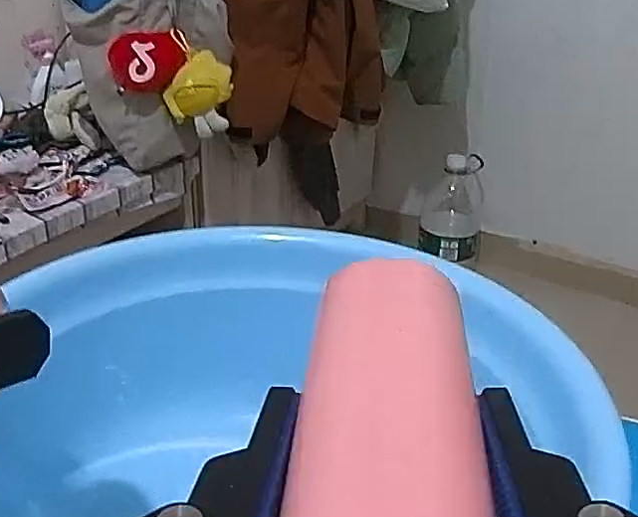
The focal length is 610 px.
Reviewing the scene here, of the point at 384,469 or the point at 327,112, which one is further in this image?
the point at 327,112

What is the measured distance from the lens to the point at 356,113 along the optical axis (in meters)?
1.144

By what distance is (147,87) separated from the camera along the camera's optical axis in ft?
2.970

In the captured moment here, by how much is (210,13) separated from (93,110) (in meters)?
0.262

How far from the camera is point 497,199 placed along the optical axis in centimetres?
157.4

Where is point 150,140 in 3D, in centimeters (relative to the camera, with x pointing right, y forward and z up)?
(-27.9, 96.7, 19.1)

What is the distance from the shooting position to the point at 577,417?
18.7 cm

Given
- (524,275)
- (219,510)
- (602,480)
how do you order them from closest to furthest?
(219,510) → (602,480) → (524,275)

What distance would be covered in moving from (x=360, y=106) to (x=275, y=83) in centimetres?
19.9

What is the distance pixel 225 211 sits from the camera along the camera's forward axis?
3.957 feet

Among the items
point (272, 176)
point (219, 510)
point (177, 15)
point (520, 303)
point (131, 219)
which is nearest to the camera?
point (219, 510)

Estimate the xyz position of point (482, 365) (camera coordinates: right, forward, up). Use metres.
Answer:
(0.068, 0.249, -0.046)

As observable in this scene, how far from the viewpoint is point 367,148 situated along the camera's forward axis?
164.6cm

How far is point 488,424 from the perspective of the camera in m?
0.103

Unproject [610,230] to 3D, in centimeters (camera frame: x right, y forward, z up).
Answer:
(74.2, 143.3, 7.1)

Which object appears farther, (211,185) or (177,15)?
(211,185)

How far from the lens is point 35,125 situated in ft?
3.386

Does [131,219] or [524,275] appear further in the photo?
[524,275]

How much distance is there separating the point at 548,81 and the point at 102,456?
54.66 inches

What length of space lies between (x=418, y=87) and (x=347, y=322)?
4.212ft

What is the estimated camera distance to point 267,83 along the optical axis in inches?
39.54

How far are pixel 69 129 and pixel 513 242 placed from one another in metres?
1.137

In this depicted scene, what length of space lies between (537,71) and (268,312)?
130.2 cm
